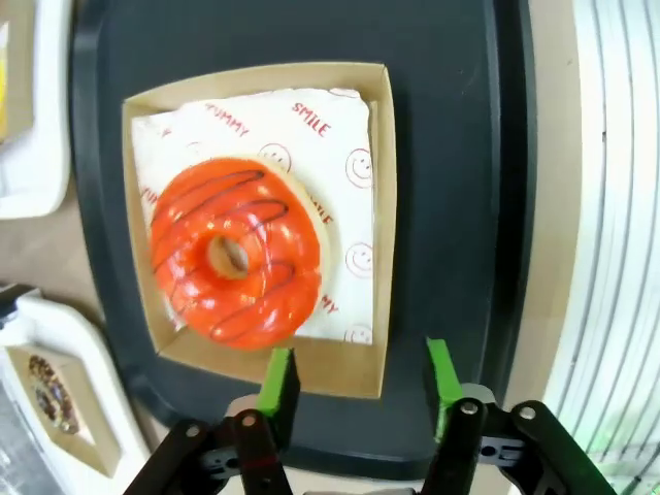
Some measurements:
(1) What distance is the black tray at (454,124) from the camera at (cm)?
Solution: I'd estimate 15.7 cm.
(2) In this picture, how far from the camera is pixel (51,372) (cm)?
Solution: The camera is 27.4 cm from pixel (51,372).
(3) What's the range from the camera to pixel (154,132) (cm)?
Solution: Roughly 17.7 cm from the viewpoint.
